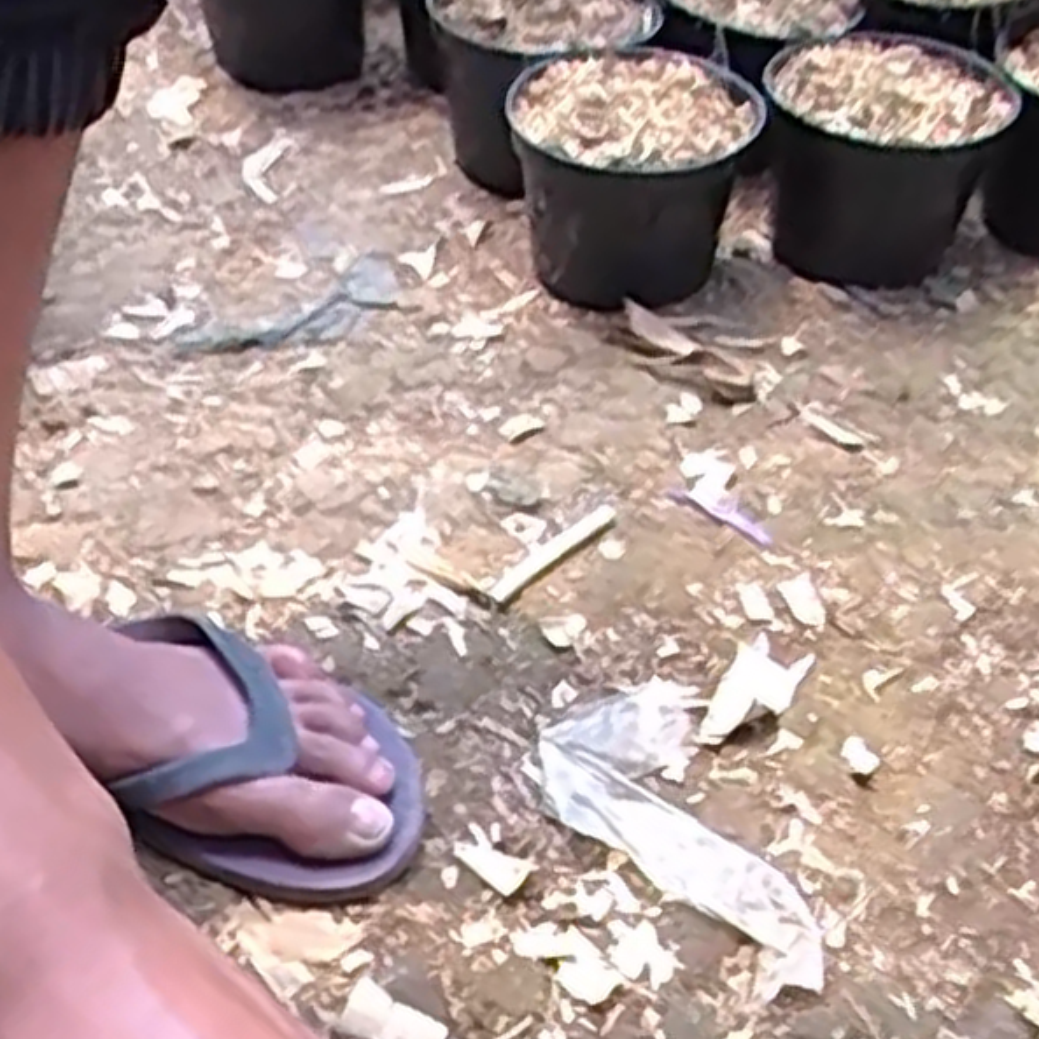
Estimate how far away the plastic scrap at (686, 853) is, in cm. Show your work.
Endpoints: (598, 699), (768, 1000)
Actual size ~ 14.9 cm
Size in the image = sqrt((768 - 598)**2 + (1000 - 699)**2) = 346 px
Focal length ~ 1300 px
Distance from the camera = focal length * actual size / size in the image = 1300 * 14.9 / 346 = 56.0 cm
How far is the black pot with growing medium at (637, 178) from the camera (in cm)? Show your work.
Endpoints: (645, 47), (645, 308)
Actual size ~ 16.2 cm
Size in the image = 308 - 47 = 261 px
Distance from the camera = focal length * actual size / size in the image = 1300 * 16.2 / 261 = 80.7 cm
